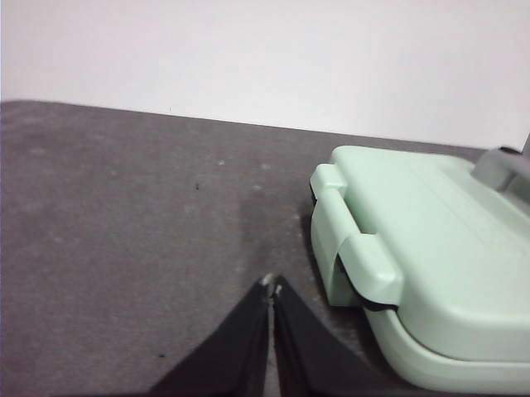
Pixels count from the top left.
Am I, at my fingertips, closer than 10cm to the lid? no
